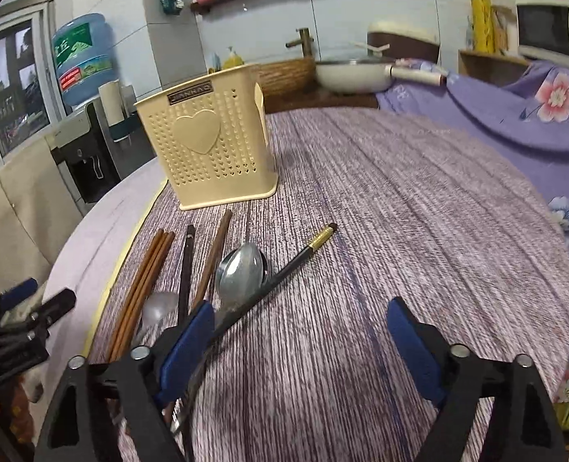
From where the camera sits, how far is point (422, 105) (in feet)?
1.983

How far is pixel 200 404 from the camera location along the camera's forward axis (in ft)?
0.417

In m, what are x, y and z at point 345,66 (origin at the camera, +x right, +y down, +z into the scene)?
(0.179, -0.506, 0.642)

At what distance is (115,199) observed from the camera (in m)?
0.420

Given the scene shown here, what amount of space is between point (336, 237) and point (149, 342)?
0.186m

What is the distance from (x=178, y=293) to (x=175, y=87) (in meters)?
0.206

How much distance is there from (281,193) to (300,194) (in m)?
0.025

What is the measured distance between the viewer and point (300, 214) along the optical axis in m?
0.260

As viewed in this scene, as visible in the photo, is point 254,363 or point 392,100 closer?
point 254,363

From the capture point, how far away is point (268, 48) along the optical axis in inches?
39.13

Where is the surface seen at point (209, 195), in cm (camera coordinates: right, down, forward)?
(-9.5, -4.5, 30.7)

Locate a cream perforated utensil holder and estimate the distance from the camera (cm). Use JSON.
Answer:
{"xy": [211, 145], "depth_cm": 26.1}

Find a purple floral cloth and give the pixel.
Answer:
[549, 128]

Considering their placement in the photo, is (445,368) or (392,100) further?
(392,100)

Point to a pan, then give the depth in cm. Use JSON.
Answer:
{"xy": [351, 75], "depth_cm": 65.3}

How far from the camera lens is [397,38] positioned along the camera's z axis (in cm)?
66.8

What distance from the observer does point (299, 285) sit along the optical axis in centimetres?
19.0

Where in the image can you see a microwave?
(549,29)

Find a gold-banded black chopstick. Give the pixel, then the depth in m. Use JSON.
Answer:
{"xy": [298, 258], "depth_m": 0.200}

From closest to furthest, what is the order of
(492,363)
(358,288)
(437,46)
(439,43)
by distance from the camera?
(492,363), (358,288), (437,46), (439,43)

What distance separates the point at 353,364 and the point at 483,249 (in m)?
0.152

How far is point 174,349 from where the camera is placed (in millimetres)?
72
